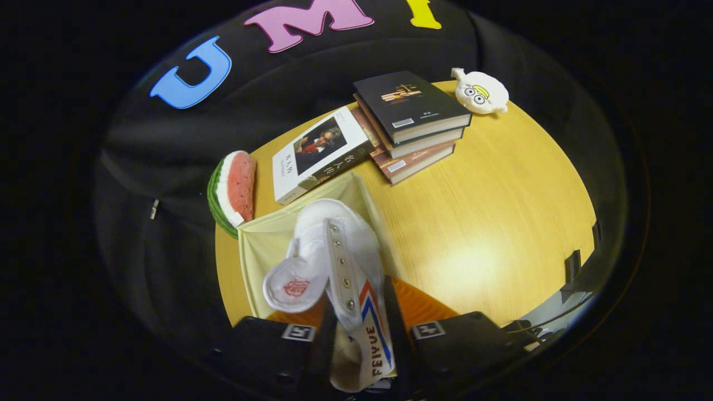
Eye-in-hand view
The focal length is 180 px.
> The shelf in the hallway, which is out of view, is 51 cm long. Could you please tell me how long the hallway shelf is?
The hallway shelf is 51 cm long.
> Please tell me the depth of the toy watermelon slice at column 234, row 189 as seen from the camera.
about 38.0 centimetres
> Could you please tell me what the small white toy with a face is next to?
It is next to the stack of books with a black book on top.
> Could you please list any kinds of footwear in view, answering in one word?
Shoe
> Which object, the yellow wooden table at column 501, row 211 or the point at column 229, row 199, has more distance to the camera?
the point at column 229, row 199
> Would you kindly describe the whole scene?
A gripper is holding a white shoe over a pale, open container at the edge of a yellow wooden table. Several books, a watermelon-slice toy and a small white toy with a face are also on the table. Colourful letters are fixed to the dark backdrop behind it.
